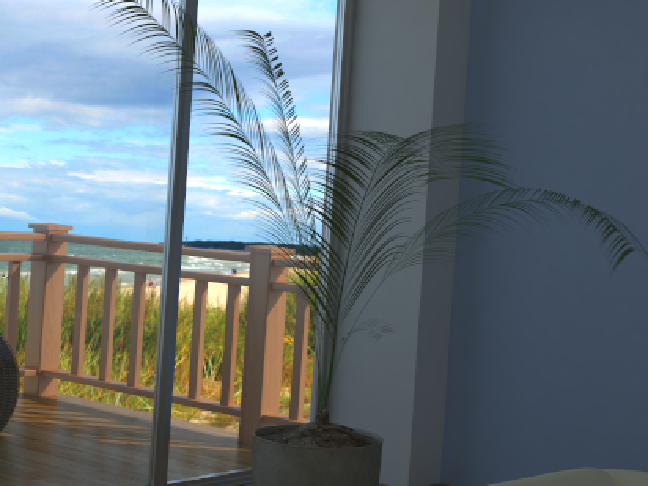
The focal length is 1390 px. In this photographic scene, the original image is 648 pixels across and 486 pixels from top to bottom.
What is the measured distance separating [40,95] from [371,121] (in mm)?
1472

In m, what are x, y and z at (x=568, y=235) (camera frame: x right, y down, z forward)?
(0.87, -0.03, 4.94)

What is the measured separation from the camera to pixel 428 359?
5187 millimetres

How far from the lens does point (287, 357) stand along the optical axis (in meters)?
5.23

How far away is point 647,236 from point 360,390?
4.14ft

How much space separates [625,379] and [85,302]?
184 centimetres

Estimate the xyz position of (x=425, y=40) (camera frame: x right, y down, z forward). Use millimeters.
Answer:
(375, -750, 5116)

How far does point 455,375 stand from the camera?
525 centimetres

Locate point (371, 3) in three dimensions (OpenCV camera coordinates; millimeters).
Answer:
(183, -912, 5286)

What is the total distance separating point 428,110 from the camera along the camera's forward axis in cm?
510

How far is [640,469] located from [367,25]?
1929 millimetres

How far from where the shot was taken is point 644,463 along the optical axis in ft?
15.5

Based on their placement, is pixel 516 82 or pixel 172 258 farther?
pixel 516 82

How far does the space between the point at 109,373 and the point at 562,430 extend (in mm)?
1608

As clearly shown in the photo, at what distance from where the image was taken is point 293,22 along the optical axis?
5.12m

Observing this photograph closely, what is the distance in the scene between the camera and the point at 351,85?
535 centimetres

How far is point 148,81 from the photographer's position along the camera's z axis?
14.9ft

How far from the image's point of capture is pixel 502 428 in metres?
5.11

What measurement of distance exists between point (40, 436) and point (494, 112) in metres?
2.01
